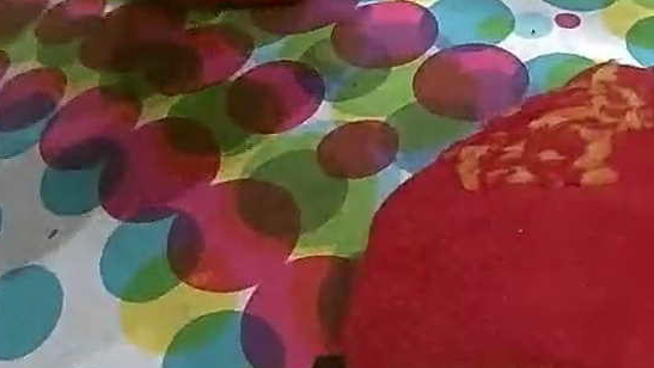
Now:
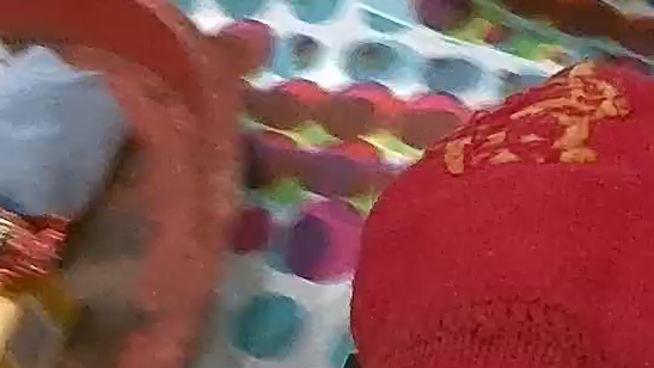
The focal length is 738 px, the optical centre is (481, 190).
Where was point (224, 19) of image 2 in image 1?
out of view
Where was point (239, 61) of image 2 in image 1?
out of view
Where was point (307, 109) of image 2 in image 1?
out of view
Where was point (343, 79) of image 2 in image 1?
out of view
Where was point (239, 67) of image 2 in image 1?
out of view
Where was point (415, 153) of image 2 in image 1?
out of view
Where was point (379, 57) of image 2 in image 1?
out of view
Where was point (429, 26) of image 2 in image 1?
out of view
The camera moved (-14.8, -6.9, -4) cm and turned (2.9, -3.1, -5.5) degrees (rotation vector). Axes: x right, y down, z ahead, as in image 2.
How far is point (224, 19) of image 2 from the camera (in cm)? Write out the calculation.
Match in image 1: out of view, so can't triangulate
Depth by eye: about 31.7 cm
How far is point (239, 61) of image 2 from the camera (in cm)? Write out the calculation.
Match in image 1: out of view, so can't triangulate
Depth by eye: about 30.9 cm
